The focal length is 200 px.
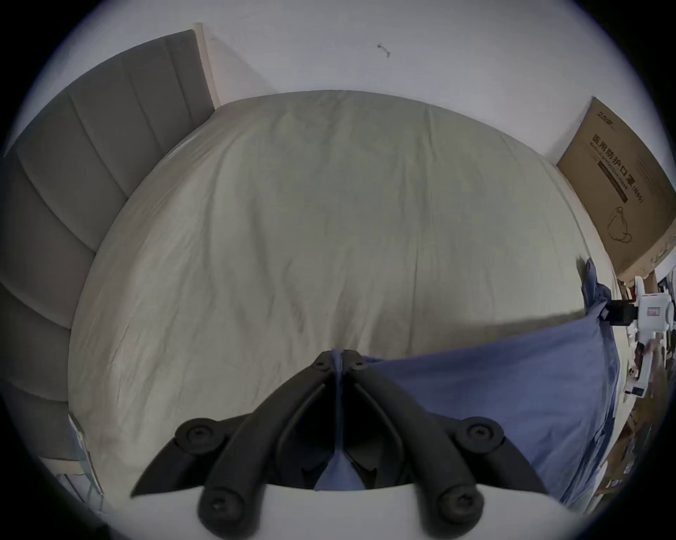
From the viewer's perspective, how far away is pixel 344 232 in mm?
202

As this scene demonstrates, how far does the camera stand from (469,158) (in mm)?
298

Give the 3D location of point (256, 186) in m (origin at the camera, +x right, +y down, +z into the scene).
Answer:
(-0.108, -0.111, 0.235)

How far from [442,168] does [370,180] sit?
0.134m

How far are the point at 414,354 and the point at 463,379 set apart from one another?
0.175 feet

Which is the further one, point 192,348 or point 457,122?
point 457,122

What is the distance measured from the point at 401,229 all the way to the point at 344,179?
100 mm

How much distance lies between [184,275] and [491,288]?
335 millimetres

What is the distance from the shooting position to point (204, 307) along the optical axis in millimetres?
163

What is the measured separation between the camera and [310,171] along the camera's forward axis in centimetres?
24.9

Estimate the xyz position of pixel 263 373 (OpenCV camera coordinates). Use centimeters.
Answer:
(-6.0, 8.3, 14.1)

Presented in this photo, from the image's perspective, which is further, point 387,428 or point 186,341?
point 186,341

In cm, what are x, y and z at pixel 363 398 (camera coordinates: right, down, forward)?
(1.0, 5.4, 7.3)

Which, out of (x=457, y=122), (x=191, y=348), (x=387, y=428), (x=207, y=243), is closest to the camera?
(x=387, y=428)

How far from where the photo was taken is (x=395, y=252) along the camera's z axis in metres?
0.193

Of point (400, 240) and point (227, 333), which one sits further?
point (400, 240)

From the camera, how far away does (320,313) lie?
165 millimetres

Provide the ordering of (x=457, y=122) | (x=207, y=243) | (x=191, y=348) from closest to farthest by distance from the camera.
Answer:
(x=191, y=348)
(x=207, y=243)
(x=457, y=122)

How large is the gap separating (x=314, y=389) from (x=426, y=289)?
5.58 inches

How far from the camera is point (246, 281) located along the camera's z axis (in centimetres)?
17.6

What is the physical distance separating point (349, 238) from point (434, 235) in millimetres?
98

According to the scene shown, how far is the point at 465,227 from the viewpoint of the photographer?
0.213 metres

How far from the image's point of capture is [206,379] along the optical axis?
134mm
